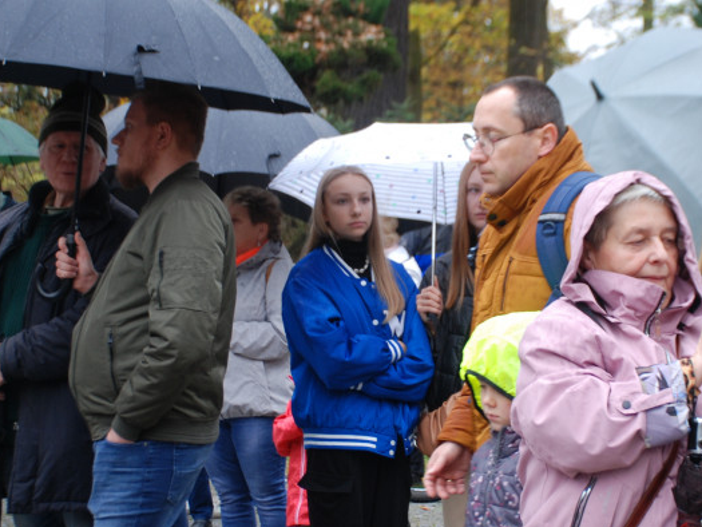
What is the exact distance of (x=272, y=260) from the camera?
19.5ft

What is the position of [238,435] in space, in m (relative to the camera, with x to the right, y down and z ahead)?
(-0.54, 0.83, 5.75)

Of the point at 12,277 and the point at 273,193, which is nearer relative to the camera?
the point at 12,277

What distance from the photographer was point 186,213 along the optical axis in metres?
3.54

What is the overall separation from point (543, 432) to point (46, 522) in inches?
86.6

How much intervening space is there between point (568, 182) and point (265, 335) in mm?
3103

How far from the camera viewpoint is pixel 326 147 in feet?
18.1

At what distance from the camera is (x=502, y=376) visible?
2.90 m

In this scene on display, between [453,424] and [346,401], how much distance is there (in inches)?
35.8

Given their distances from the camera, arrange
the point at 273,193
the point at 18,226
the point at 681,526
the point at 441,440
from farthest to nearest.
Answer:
the point at 273,193 → the point at 18,226 → the point at 441,440 → the point at 681,526

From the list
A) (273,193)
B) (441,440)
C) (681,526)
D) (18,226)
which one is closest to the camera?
(681,526)

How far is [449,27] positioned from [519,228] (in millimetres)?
21496

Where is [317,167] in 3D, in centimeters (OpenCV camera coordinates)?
(-15, -43, 542)

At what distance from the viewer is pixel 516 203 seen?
3267mm

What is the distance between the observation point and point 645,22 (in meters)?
26.4

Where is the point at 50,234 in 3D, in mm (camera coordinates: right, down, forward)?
(-983, -92, 3965)

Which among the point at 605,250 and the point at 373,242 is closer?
the point at 605,250

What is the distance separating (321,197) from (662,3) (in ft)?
81.3

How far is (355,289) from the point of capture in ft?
14.3

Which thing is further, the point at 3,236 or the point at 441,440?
the point at 3,236

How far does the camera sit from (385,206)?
5.15 metres

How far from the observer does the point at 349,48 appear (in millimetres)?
9313

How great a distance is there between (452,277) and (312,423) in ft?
2.83
